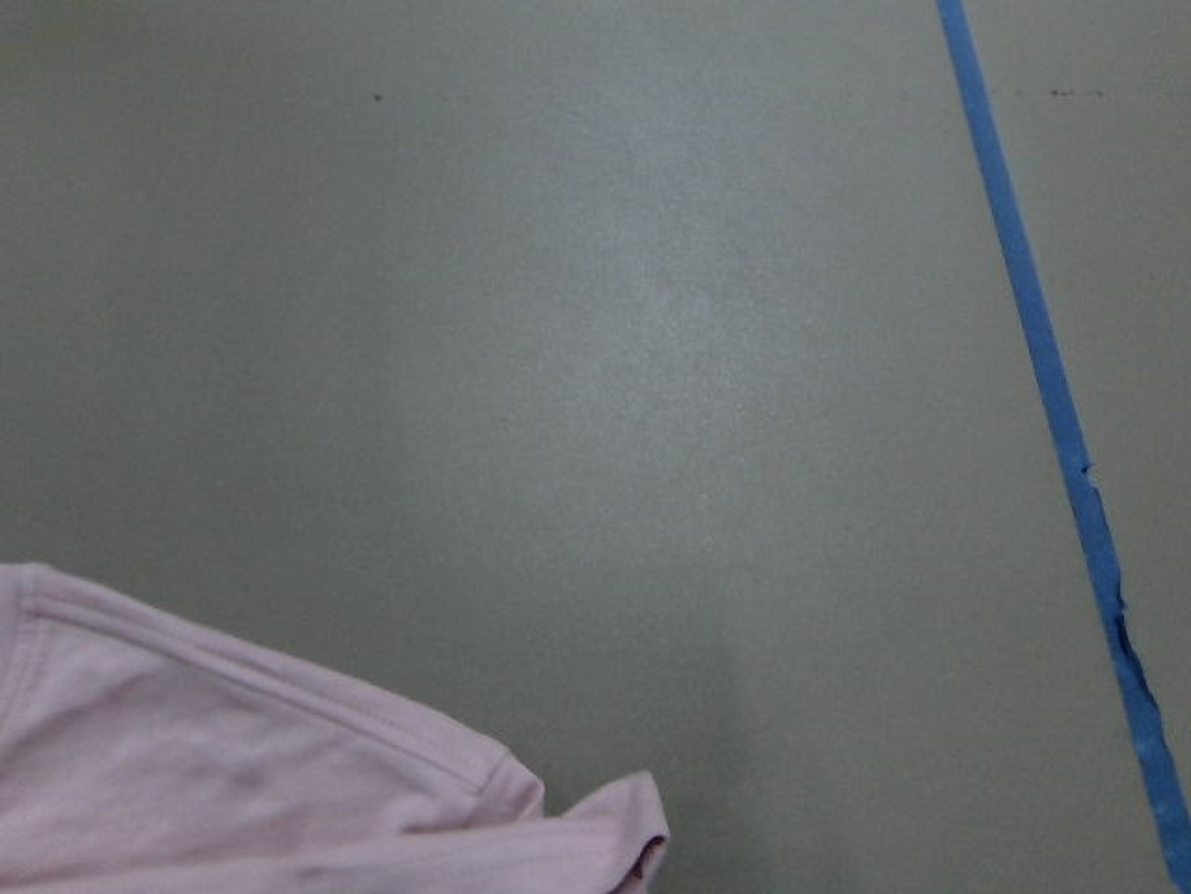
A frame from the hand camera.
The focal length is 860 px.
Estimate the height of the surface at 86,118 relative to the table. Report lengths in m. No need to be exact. 0.00
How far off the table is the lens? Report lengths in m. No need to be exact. 0.24
